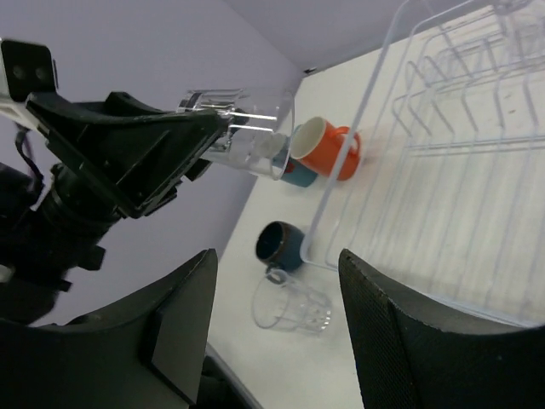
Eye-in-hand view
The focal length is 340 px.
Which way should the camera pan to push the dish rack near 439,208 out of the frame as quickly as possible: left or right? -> left
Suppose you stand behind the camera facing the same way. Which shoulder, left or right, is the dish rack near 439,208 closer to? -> right
